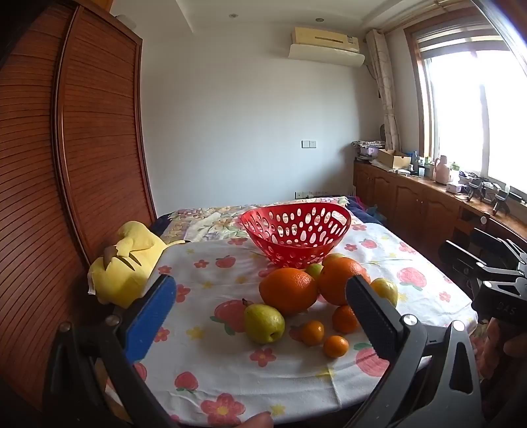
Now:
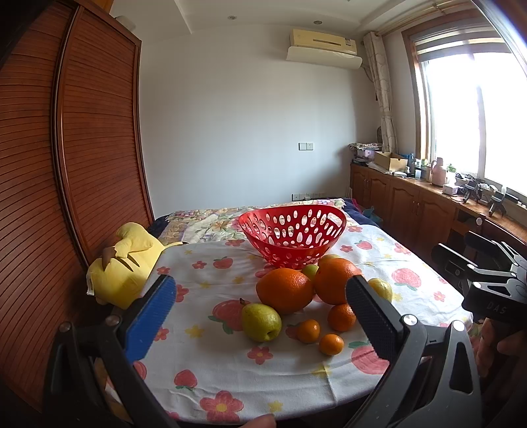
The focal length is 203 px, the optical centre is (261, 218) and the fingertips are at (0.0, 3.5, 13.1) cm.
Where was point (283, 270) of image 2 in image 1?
[287, 269]
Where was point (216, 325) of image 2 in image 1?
[218, 326]
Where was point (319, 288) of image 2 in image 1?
[324, 288]
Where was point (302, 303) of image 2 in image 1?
[306, 304]
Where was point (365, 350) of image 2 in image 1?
[370, 352]
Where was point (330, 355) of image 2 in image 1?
[335, 357]
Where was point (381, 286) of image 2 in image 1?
[387, 286]
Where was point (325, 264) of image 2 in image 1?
[330, 263]
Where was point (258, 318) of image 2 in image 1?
[261, 319]
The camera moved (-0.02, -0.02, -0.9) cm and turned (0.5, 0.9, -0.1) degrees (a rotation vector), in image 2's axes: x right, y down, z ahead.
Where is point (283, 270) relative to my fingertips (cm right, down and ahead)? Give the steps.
In image 1: (287, 269)
Lens distortion: small
Corrected for the turn = (287, 269) rotated by (-0.5, -0.9, 0.1) degrees = (284, 271)
Shift in x = 284 - 283 = 1 px, too small to triangulate
Depth by eye ≈ 31.9 cm
Right of the camera = (x - centre x) * depth / focal length = (283 - 261) * 31.9 / 203 = 3.5 cm
Down from the camera = (y - centre y) * depth / focal length = (270 - 218) * 31.9 / 203 = 8.2 cm
From the fingertips = (right, down, depth) - fingertips = (3.5, 8.2, 31.9) - (0.0, 3.5, 13.1) = (3.5, 4.7, 18.8) cm
Would the fingertips close on that exact spot? no
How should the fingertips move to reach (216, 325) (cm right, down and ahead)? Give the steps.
In image 1: (218, 326)
Lens distortion: too large to triangulate
Depth by eye ≈ 30.1 cm
Right of the camera ≈ -7.5 cm
Down from the camera ≈ 17.9 cm
From the fingertips = (right, down, depth) - fingertips = (-7.5, 17.9, 30.1) - (0.0, 3.5, 13.1) = (-7.5, 14.4, 17.0) cm
Would the fingertips close on that exact spot? no
